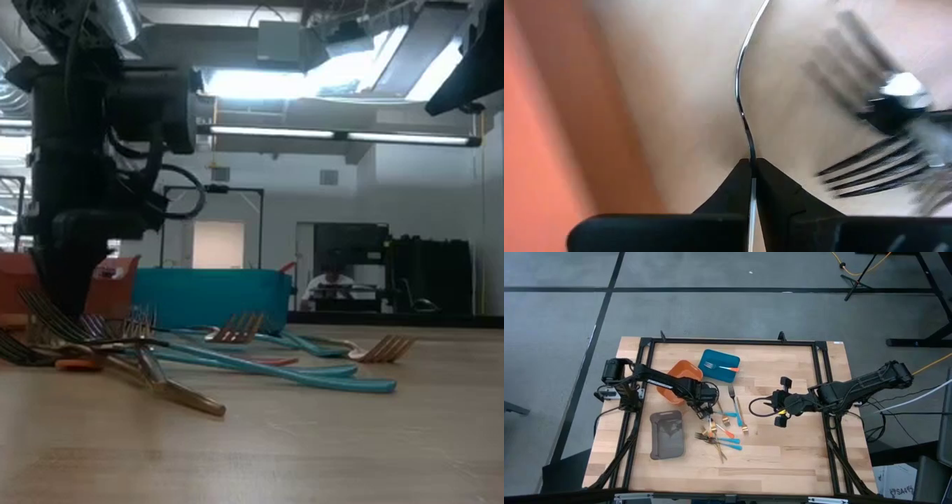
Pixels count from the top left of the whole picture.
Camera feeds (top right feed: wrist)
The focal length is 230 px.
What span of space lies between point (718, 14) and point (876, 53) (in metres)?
0.071

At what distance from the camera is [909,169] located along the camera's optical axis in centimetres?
9.9

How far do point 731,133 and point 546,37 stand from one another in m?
0.081

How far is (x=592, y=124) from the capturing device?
8.9 cm

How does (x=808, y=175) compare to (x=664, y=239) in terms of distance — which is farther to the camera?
(x=808, y=175)

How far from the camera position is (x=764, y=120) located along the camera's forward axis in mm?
110

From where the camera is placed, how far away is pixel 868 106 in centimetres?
10.2

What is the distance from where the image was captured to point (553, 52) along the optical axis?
0.080 m

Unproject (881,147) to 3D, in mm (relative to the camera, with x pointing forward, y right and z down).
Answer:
(100, 67, 9)

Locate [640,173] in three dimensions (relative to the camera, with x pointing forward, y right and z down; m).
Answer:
(0.114, -0.045, 0.023)

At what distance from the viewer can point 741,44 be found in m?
0.103

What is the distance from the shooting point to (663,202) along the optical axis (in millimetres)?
127

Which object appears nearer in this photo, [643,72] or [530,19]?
[530,19]

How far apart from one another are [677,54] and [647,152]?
0.175 ft

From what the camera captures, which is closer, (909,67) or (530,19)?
(530,19)

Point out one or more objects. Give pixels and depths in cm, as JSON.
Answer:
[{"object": "thin metal utensil", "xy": [738, 83], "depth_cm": 10.7}]

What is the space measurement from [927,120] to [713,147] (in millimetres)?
92

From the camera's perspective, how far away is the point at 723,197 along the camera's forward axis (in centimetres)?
6.7
